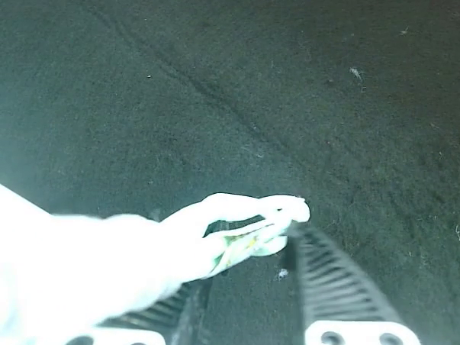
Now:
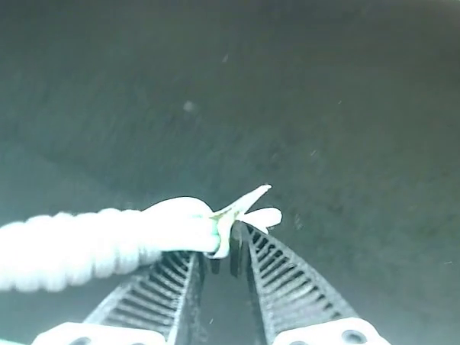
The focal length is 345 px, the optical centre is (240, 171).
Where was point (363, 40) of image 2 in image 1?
out of view
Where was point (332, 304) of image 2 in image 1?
on the gripper
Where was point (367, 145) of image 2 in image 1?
out of view
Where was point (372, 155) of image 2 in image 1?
out of view
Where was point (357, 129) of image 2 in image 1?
out of view
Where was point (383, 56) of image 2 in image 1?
out of view
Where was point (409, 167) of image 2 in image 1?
out of view
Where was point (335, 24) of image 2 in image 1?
out of view
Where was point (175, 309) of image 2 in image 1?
on the gripper
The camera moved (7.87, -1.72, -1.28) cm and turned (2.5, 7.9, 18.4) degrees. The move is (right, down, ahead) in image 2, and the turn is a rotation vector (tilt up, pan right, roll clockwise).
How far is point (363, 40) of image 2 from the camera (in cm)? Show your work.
Match in image 1: out of view, so can't triangulate
Depth ≈ 31.8 cm
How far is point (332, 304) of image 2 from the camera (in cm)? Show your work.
Match in image 1: it moves with the camera, so can't triangulate
Depth ≈ 8.9 cm
